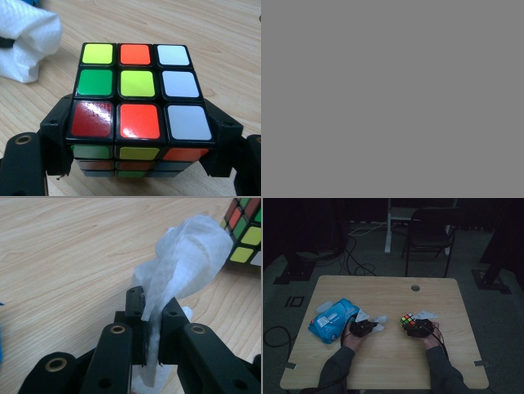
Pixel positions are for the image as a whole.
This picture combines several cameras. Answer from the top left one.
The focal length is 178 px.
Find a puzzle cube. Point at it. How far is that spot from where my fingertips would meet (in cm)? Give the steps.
Where the fingertips would meet: at (128, 108), depth ≈ 11.2 cm
Puzzle cube: at (138, 106), depth ≈ 7.6 cm
Ahead = object depth − fingertip depth = 7.6 − 11.2 = -3.6 cm
Right of the fingertips ≈ 0.2 cm
Down from the fingertips ≈ -0.3 cm
Straight-line distance = √(ahead² + right² + down²) = √((-3.6)² + 0.2² + (-0.3)²) = 3.6 cm
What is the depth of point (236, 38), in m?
0.215
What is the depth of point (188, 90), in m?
0.080
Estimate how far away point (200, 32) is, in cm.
22.4
